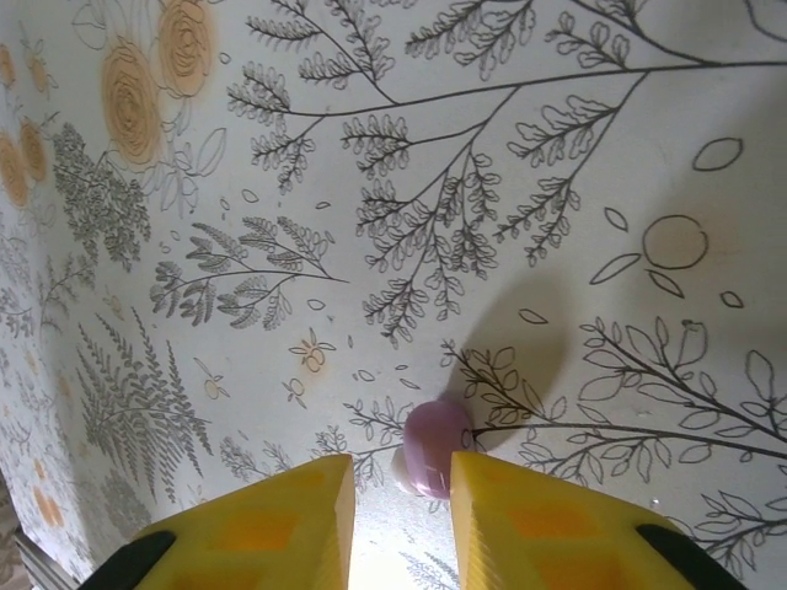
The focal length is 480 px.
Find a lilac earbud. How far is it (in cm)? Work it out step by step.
Position in the image: (438, 429)
Edges: (438, 401), (438, 498)
Size in the image = 498 - 401 = 97 px
Physical size ≈ 2.1 cm
Depth = focal length * physical size / size in the image = 480 * 2.1 / 97 = 10.4 cm
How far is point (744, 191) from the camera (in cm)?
6.8
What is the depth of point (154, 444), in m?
0.229
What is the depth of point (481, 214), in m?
0.094
